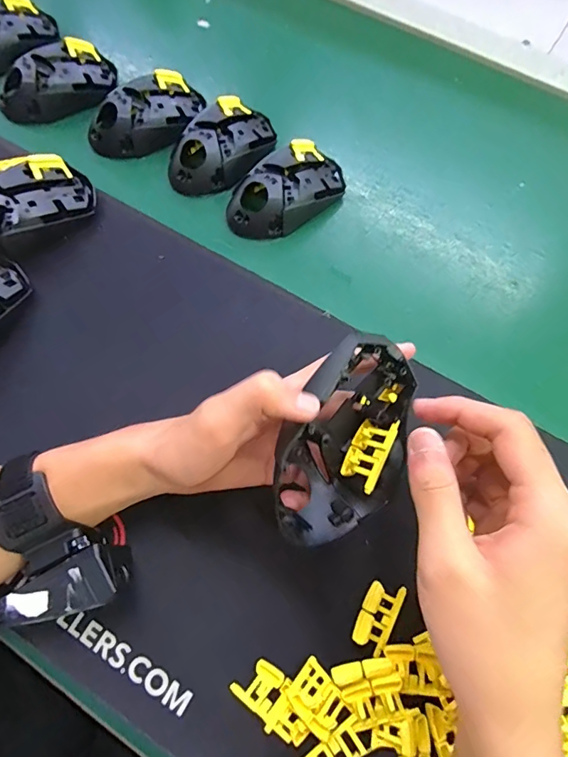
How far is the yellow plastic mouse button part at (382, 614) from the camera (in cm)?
27.0
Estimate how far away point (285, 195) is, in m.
0.376
